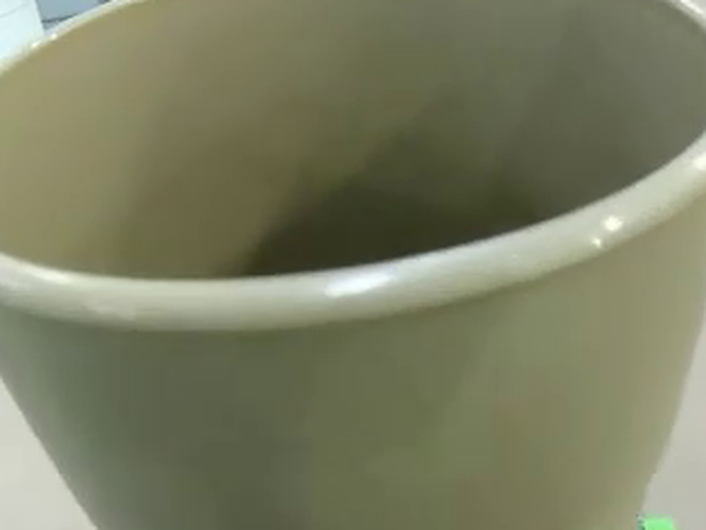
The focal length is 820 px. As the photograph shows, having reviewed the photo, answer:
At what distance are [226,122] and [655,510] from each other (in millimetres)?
165

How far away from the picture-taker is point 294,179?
0.123 meters

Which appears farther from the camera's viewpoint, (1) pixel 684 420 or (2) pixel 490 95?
(1) pixel 684 420

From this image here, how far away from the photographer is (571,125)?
0.351 ft

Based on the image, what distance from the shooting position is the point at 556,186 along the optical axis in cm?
11.3

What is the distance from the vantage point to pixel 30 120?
91 millimetres

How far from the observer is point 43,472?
0.250 metres

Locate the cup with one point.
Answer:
(337, 325)

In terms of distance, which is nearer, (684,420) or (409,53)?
(409,53)

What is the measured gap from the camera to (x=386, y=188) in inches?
4.91

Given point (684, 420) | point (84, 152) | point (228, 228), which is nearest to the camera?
point (84, 152)

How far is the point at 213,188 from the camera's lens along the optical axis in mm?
118

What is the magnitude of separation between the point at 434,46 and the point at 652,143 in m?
0.035

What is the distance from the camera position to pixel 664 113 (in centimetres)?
9.1

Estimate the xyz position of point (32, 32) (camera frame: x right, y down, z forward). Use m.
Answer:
(-0.311, -0.225, 0.732)

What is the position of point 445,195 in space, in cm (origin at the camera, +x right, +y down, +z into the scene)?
(1.4, -1.1, 12.4)
